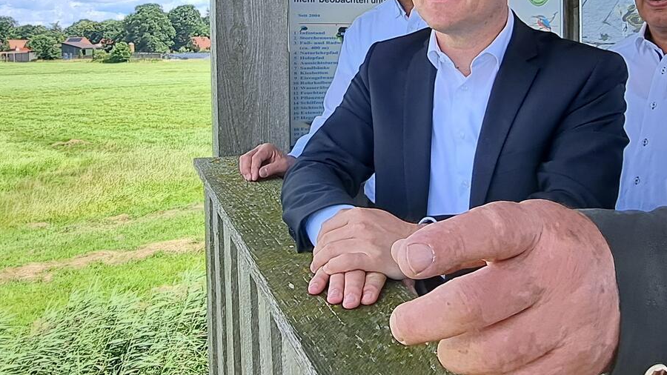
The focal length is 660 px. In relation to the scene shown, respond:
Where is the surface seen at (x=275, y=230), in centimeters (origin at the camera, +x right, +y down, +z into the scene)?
(-11, 9, 150)

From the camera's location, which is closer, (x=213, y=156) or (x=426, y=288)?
(x=426, y=288)

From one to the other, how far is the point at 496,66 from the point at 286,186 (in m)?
0.61

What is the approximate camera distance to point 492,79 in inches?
64.9

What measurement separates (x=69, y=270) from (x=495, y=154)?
10.9 meters

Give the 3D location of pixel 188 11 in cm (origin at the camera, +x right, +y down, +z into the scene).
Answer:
(-264, -334, 1291)

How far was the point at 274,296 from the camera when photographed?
1138 mm

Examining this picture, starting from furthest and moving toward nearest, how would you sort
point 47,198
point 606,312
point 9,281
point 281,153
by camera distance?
point 47,198 → point 9,281 → point 281,153 → point 606,312

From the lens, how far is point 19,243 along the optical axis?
12.0 metres

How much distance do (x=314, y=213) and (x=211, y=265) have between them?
1.17 m

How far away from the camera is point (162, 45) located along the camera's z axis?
13188 millimetres

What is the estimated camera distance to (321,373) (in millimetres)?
813

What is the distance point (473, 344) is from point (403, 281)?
0.71 metres

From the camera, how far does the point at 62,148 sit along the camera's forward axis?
1372cm

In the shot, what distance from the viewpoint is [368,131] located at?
5.94ft

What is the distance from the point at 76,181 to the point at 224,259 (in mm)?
12171

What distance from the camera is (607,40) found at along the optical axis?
3077mm

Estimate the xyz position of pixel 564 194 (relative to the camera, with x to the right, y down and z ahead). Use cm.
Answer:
(50, 2, 138)

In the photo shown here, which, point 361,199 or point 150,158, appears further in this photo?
point 150,158

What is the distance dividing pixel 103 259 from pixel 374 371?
37.7ft

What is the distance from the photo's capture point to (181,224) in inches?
498

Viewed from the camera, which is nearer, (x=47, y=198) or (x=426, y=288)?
(x=426, y=288)

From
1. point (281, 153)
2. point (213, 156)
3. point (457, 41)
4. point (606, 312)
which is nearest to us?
point (606, 312)
